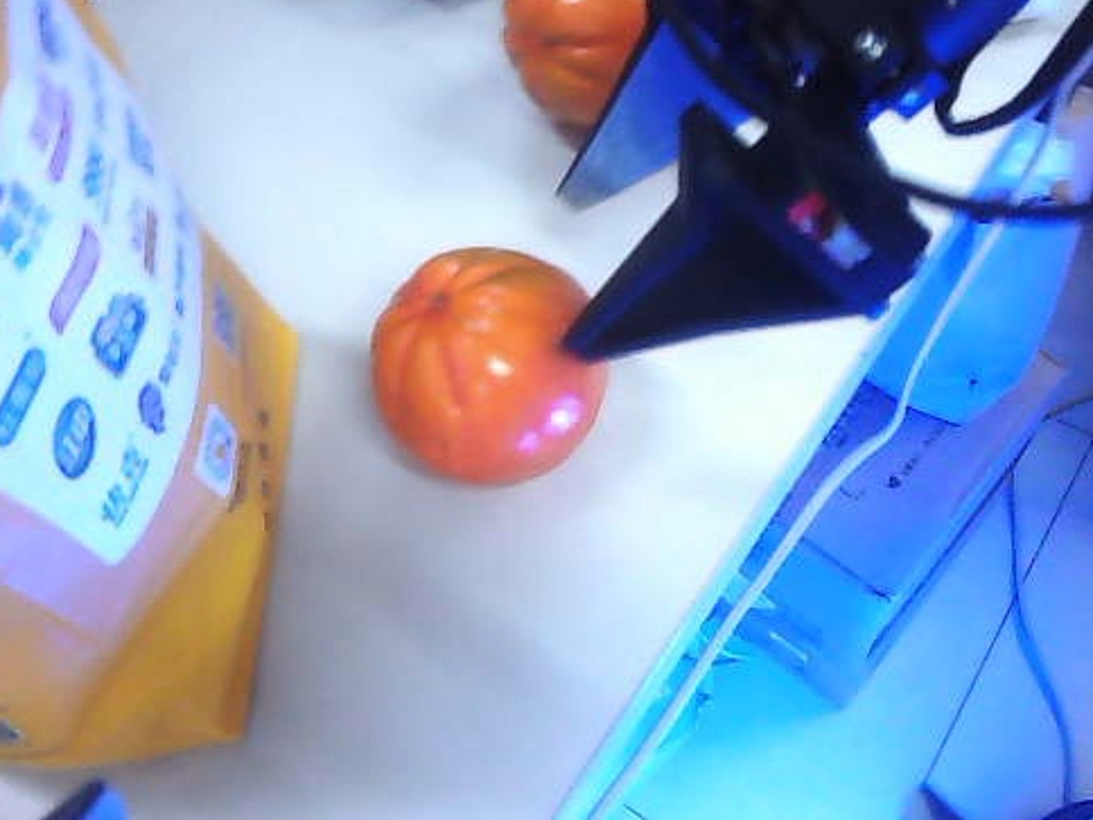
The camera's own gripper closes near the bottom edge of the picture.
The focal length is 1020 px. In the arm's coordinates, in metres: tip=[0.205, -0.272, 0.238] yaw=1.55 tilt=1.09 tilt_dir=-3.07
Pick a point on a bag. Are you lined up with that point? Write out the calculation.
Bag: pixel (57, 344)
Going straight down, the gripper lands: below the image
Error right in the image: about -0.112 m
Error up in the image: about 0.098 m
Image right, in the arm's axes = (cos(yaw), sin(yaw)) = (cos(1.55), sin(1.55)) = (0.021, 1.000)
Image up, in the arm's axes = (-sin(yaw), cos(yaw)) = (-1.000, 0.021)
Move = error right * image right + error up * image up = -0.112 * (0.021, 1.000) + 0.098 * (-1.000, 0.021) = (-0.100, -0.110) m
Target = tip + move = (0.205, -0.272) + (-0.100, -0.110) = (0.105, -0.382) m
Length of the move = sqrt((-0.100)^2 + (-0.110)^2) = 0.149 m
Lined up (within 0.02 m)? 0.149 >= 0.02, so no
